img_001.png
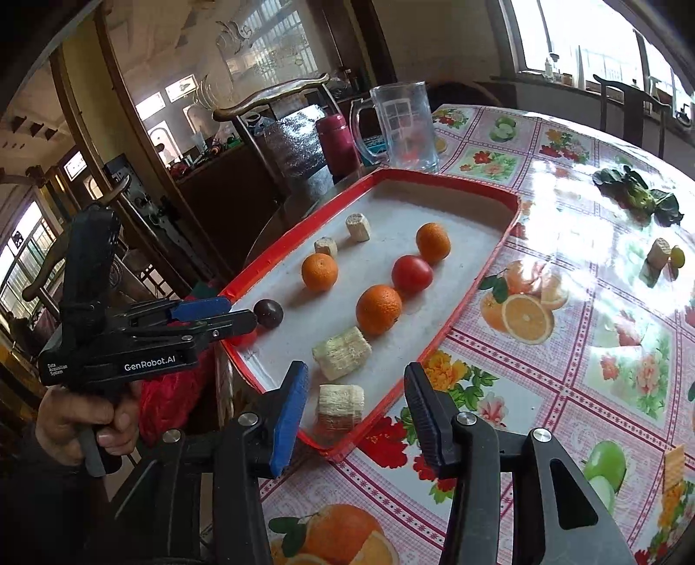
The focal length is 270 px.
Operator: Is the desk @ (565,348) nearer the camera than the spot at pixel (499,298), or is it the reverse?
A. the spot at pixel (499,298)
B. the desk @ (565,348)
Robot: B
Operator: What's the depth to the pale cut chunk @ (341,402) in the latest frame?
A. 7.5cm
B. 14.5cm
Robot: B
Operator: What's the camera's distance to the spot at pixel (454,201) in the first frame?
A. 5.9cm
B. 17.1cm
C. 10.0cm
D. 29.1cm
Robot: D
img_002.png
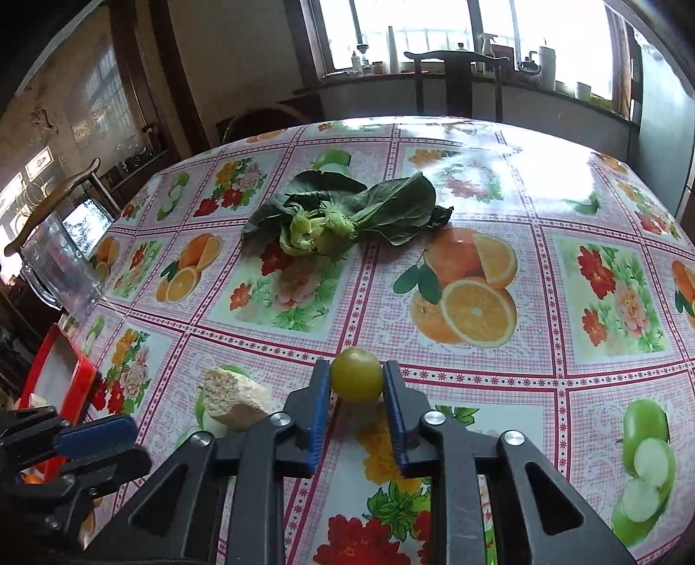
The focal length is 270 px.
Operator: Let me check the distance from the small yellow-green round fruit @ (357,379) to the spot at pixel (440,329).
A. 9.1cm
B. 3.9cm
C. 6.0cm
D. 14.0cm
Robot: C
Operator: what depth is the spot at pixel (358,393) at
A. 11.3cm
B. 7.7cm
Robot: A
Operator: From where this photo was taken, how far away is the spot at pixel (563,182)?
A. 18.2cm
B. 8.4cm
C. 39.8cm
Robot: A
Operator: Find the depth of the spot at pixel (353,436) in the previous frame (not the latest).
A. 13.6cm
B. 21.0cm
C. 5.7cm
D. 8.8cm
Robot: A
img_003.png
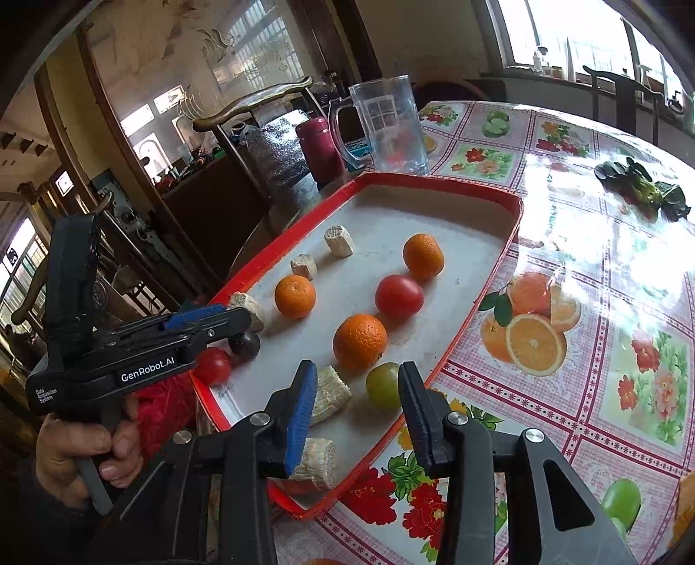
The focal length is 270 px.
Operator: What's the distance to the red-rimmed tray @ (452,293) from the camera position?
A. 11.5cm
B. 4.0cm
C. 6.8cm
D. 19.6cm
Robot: D
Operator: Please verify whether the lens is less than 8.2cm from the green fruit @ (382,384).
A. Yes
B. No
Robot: B
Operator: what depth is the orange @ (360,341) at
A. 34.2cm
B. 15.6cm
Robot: B
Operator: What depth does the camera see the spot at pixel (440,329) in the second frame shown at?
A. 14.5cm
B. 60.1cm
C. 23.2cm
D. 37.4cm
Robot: A
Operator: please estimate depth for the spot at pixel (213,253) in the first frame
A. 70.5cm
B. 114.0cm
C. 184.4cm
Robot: B
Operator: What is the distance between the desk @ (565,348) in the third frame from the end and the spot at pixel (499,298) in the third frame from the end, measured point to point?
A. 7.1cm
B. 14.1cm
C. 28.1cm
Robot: A
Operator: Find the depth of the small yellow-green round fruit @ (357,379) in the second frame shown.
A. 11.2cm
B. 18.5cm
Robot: A
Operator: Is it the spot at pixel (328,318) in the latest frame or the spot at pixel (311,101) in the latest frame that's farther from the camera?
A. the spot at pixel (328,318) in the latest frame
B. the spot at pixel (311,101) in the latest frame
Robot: B
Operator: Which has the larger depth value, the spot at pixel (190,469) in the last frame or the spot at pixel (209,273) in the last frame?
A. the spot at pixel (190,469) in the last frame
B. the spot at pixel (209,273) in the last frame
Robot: B
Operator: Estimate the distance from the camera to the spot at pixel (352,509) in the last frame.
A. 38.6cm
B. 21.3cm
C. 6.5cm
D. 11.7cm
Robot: D
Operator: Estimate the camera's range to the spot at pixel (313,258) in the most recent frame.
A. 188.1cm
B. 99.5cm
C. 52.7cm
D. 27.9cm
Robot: D
